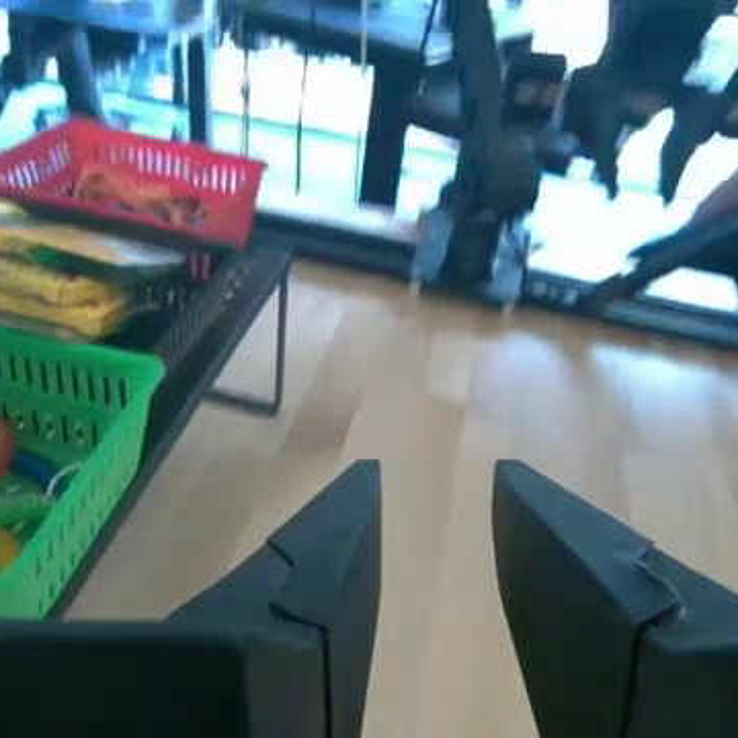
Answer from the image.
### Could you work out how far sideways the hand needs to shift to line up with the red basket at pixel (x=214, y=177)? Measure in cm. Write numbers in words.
Left by twelve centimetres

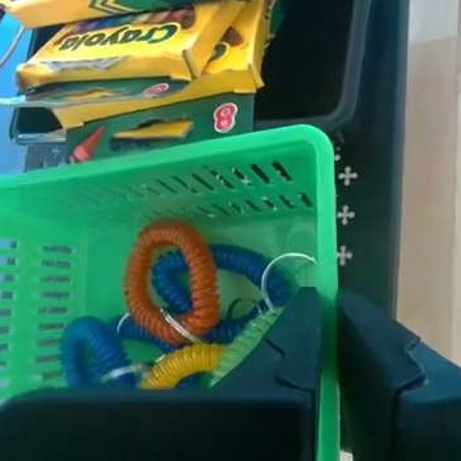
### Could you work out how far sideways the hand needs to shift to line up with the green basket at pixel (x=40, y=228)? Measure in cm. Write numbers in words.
Left by ten centimetres

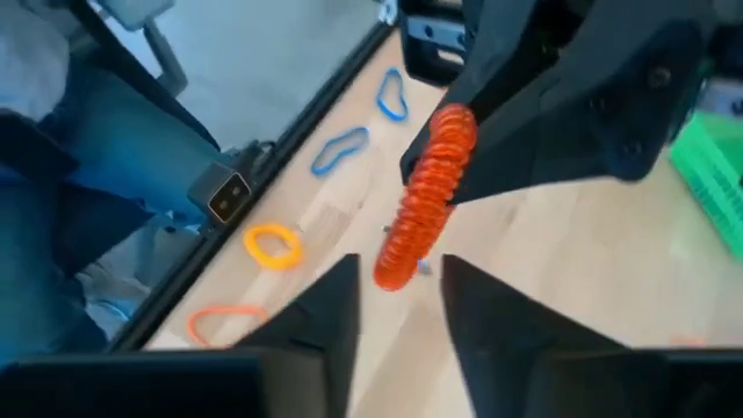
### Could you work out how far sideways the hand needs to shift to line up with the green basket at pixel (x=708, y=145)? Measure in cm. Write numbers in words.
Right by thirty-one centimetres

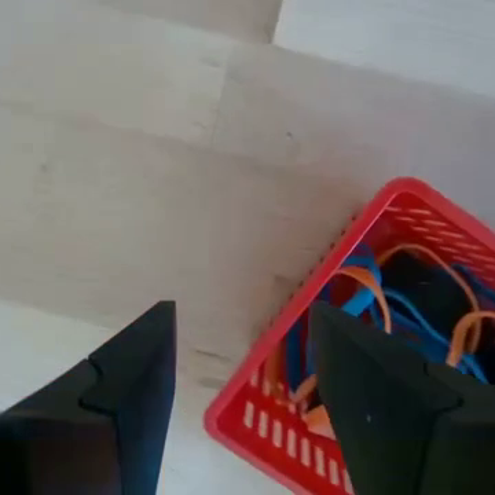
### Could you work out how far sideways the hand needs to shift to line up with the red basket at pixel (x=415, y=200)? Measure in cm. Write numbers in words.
Right by six centimetres

